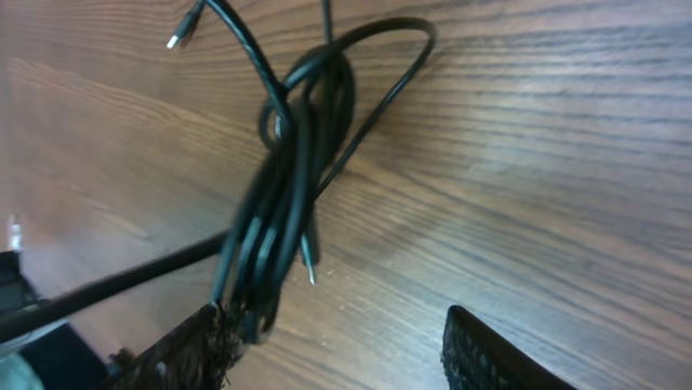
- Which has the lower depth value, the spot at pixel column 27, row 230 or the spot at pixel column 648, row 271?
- the spot at pixel column 648, row 271
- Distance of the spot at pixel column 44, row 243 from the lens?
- 24.6 in
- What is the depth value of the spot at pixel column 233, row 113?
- 12.5 in
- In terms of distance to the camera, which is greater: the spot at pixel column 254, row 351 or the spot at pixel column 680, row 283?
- the spot at pixel column 254, row 351
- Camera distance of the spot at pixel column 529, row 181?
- 7.8 in
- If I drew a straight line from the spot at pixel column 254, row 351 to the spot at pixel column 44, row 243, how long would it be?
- 21.0 in
